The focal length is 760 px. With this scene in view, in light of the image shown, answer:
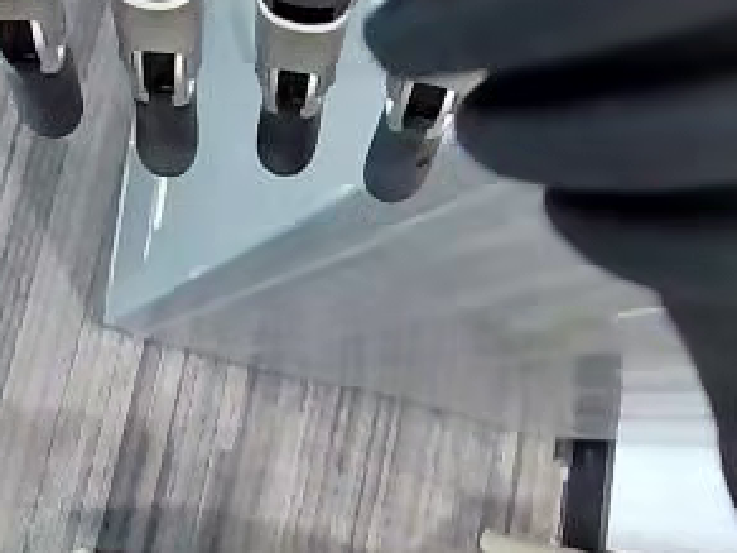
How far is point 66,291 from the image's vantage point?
61.4 centimetres

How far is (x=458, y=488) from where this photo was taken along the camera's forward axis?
76.1 centimetres

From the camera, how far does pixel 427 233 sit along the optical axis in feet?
0.85

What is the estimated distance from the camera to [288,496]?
0.68 meters

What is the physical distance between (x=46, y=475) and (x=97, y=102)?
0.32 metres

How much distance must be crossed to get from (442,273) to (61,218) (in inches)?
16.66

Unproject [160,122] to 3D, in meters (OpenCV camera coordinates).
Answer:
(-0.047, -0.034, 0.168)

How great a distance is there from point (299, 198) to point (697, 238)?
0.919ft

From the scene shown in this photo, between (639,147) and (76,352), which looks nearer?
(639,147)

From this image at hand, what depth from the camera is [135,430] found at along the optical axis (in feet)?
2.05

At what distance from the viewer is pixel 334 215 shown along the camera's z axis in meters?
0.30

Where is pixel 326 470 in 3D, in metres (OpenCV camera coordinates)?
(-0.041, 0.182, 0.701)

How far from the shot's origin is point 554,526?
80.6 cm

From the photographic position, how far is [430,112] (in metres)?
0.14

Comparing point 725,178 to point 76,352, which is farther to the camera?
point 76,352

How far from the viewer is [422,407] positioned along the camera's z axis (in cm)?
75.7

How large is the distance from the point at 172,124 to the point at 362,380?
0.52 meters

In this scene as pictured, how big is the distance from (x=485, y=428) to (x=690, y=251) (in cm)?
74.4

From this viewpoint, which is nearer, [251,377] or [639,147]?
[639,147]

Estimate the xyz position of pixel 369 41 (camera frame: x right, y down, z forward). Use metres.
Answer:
(0.000, -0.021, 0.068)

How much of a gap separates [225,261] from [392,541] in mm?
402
